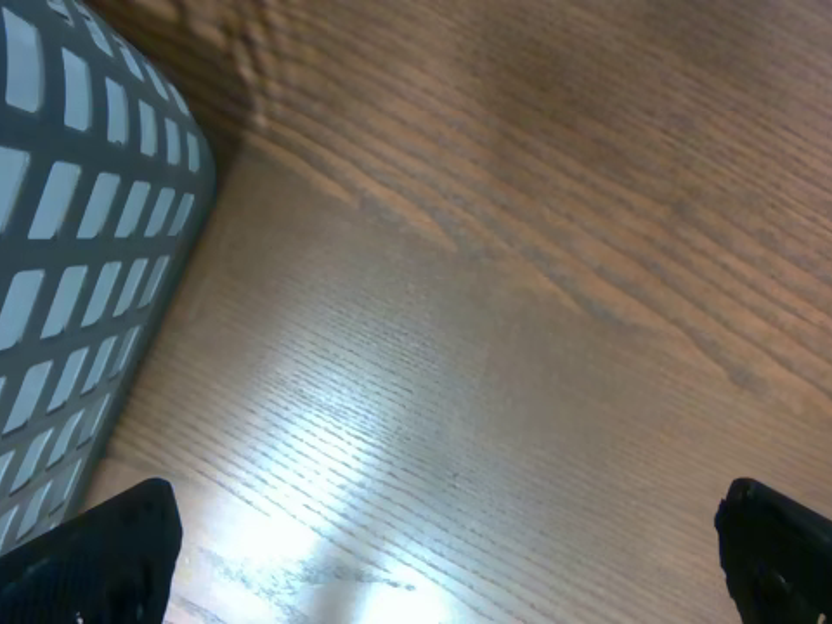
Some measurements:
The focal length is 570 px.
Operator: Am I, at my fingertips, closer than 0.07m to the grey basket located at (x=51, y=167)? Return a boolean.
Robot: false
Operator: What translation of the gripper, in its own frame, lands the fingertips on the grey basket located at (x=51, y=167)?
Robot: left: 0.107m, up: 0.041m, forward: 0.084m
